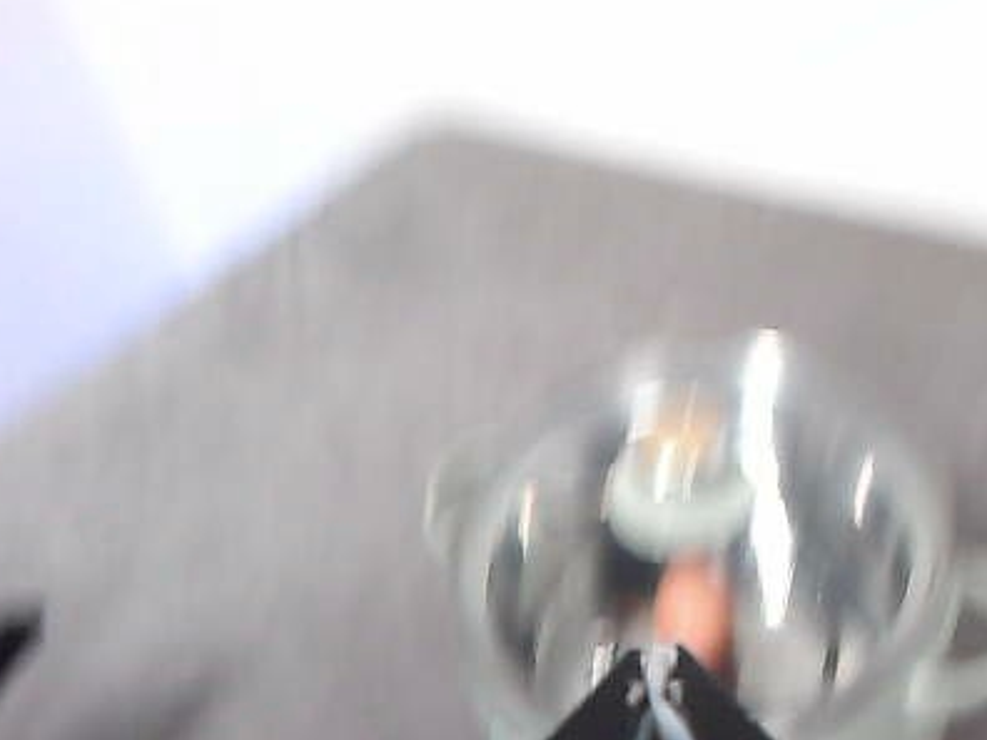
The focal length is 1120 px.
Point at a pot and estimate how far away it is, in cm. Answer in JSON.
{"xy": [938, 726], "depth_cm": 51.8}
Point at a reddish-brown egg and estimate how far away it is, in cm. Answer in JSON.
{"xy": [694, 599], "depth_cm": 53.7}
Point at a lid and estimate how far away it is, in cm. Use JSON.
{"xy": [701, 492], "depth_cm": 49.0}
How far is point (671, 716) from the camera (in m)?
0.110
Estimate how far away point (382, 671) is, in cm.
67.0
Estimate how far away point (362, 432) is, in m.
0.824
